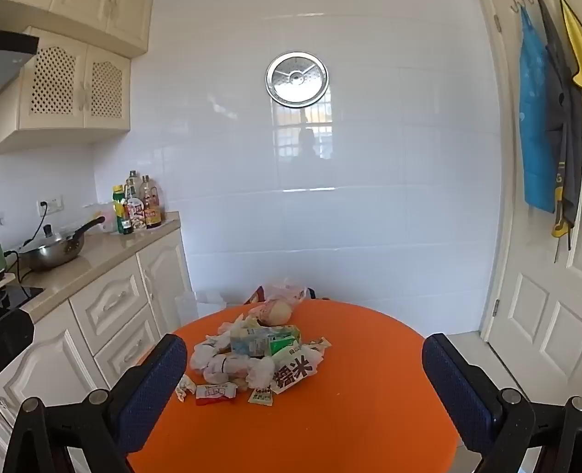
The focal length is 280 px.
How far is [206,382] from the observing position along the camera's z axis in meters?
0.409

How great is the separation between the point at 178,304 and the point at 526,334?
1.693m

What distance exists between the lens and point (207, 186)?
1346 millimetres

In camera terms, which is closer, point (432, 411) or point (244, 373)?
point (432, 411)

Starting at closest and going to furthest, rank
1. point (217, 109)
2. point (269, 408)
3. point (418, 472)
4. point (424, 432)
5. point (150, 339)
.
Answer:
point (418, 472) < point (424, 432) < point (269, 408) < point (150, 339) < point (217, 109)

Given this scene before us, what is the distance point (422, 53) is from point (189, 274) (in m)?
1.684

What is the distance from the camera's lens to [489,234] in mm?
1267

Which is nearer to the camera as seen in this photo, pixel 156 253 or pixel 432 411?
pixel 432 411

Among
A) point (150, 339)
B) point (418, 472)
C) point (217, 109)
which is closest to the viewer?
point (418, 472)

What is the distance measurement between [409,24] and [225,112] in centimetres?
103.6

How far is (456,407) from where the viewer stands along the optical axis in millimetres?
71

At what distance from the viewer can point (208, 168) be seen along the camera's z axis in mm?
1321

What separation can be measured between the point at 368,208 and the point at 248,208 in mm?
573

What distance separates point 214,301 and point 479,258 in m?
1.400

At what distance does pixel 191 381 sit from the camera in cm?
40.6

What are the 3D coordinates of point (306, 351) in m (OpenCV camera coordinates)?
(0.024, 0.182, 0.423)

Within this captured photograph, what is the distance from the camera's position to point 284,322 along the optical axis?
1.893 feet

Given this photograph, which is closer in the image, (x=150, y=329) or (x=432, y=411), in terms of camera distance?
(x=432, y=411)

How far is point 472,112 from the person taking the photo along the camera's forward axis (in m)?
1.116

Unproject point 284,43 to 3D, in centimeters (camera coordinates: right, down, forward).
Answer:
(-4.0, -92.6, 112.8)

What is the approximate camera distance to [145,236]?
3.640 feet

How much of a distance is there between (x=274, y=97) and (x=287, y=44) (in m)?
0.290

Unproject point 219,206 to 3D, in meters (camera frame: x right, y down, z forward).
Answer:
(-0.350, -0.149, 1.368)
